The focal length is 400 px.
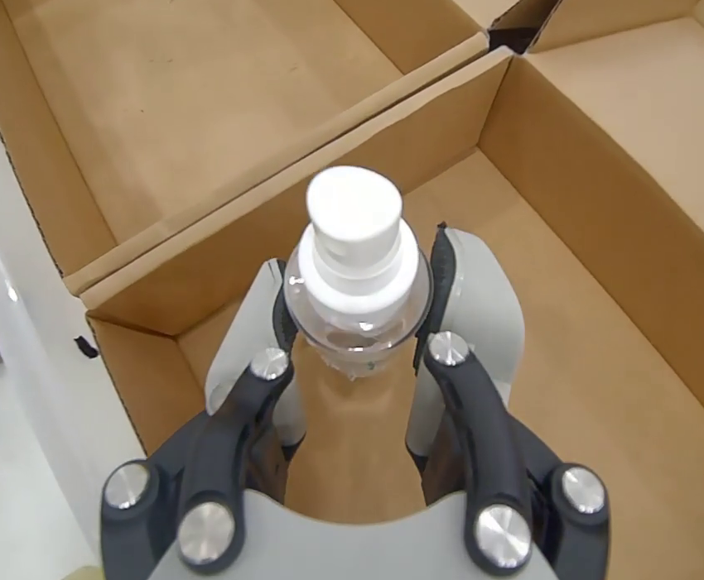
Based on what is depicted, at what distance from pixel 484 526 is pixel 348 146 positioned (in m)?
0.140

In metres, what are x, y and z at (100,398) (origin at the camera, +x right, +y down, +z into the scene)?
(-0.079, 0.034, 0.130)

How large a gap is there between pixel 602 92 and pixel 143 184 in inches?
9.71

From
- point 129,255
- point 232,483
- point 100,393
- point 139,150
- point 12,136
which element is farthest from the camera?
point 139,150

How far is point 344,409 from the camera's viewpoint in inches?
7.72

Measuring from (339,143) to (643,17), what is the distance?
0.667ft

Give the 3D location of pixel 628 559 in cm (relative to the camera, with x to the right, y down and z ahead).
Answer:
(12.5, 12.3, 17.2)

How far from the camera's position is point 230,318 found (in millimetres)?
211

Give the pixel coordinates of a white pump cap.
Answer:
(354, 245)

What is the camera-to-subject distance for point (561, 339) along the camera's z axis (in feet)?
0.646

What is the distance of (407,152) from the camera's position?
0.186 meters

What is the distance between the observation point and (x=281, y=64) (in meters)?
0.247

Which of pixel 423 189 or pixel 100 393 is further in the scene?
pixel 423 189

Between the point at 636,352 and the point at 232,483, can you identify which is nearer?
the point at 232,483

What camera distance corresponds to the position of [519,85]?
6.85 inches

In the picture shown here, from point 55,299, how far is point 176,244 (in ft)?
0.142

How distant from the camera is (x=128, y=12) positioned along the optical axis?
0.267 m

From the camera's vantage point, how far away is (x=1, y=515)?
19.7cm
